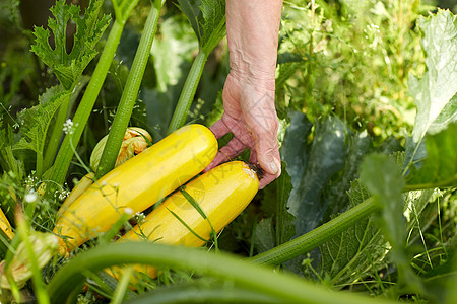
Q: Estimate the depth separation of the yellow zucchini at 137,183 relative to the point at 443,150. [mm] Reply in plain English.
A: How much farther the yellow zucchini at 137,183 is than the point at 443,150 from the camera: 173 millimetres.
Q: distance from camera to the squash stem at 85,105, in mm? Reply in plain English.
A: The z-distance from the camera to the squash stem at 85,105 is 835 millimetres.
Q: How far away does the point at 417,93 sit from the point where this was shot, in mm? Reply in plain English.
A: The point at 417,93 is at a depth of 981 millimetres.
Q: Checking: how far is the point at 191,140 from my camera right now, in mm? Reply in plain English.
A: Relative to the camera, the point at 191,140 sits at a depth of 872 millimetres.
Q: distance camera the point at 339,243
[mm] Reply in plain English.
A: The image puts the point at 339,243 at a depth of 891 millimetres.
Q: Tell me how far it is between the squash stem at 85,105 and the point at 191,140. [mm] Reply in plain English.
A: Straight-line distance, the squash stem at 85,105 to the point at 191,140: 139 millimetres.
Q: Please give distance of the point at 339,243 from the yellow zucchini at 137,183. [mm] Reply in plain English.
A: The point at 339,243 and the yellow zucchini at 137,183 sit about 274 millimetres from each other.
